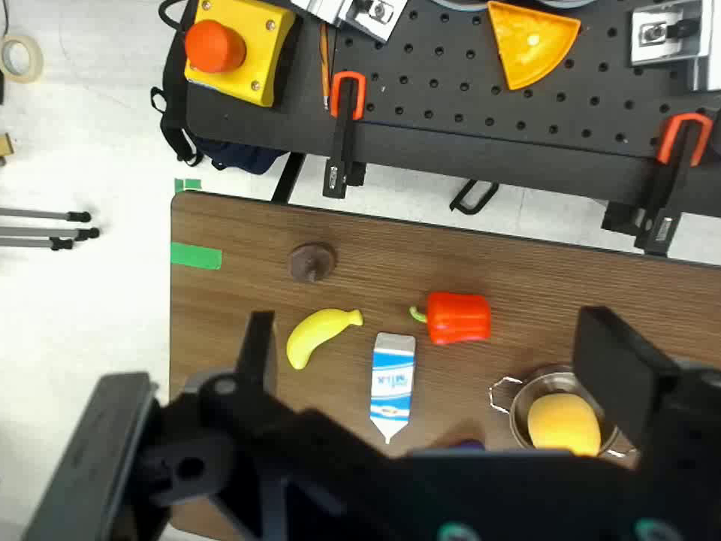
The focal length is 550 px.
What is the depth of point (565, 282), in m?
0.523
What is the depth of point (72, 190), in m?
1.450
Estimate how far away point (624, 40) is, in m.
0.432
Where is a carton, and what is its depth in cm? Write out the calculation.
Location: (391, 384)
Edges: (389, 442), (394, 334)
Span in pixels = √((394 - 389)² + (442 - 334)²) = 108 px
Physical span ≈ 11.3 cm
Distance = focal length · physical span / span in pixels = 550 · 11.3 / 108 = 57.5 cm
